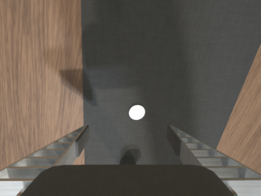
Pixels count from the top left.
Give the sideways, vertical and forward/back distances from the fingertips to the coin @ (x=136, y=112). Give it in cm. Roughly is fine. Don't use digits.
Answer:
Right by one centimetre, up by zero centimetres, forward by five centimetres
